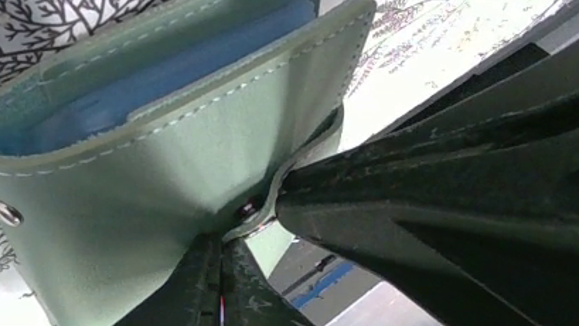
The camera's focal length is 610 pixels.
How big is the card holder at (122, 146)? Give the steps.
Actual size ≈ 8.0 cm
Opposite edges: (8, 237), (372, 3)
Apparent size = √((372 - 8)² + (237 - 3)²) = 433 px
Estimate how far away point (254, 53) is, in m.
0.111
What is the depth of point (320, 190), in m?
0.131
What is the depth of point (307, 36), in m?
0.113
